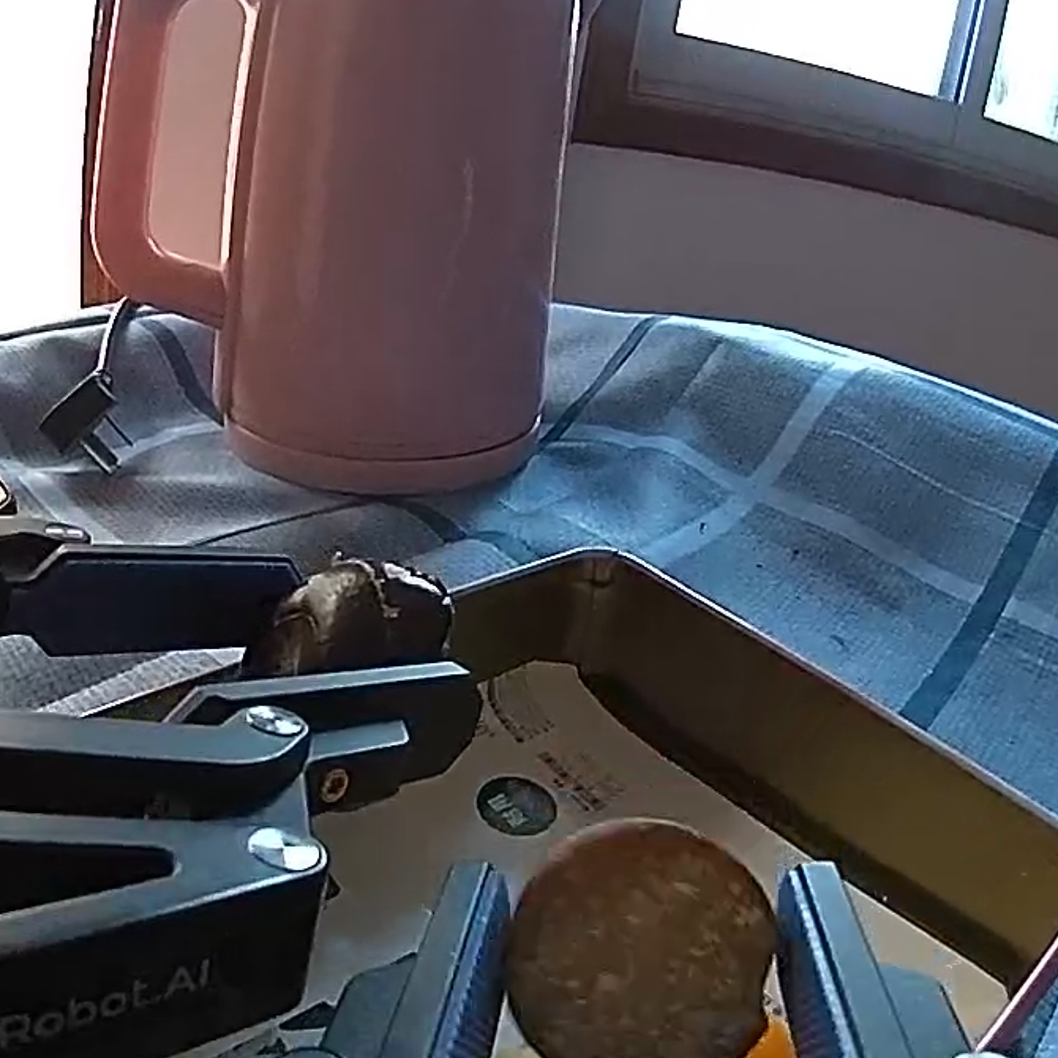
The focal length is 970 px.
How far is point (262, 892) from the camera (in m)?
0.080
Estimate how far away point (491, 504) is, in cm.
36.3
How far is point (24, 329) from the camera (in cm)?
37.5
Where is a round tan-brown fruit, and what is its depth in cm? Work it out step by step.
Position in the image: (637, 965)
Endpoints: (509, 942), (766, 974)
Apparent span = √((766 - 509)² + (974 - 942)²) = 259 px
True span ≈ 2.9 cm
Depth = focal length × true span / apparent span = 970 × 2.9 / 259 = 10.9 cm
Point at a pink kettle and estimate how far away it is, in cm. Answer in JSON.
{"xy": [373, 294], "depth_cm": 33.1}
